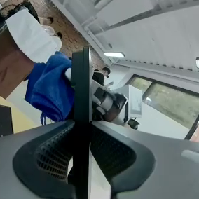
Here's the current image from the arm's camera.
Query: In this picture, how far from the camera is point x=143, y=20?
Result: about 177 centimeters
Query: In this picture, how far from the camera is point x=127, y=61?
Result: about 416 centimeters
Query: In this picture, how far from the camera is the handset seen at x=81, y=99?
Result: about 11 centimeters
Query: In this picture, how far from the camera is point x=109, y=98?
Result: about 20 centimeters
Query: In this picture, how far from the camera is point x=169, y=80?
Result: about 279 centimeters
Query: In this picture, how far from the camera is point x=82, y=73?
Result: about 11 centimeters
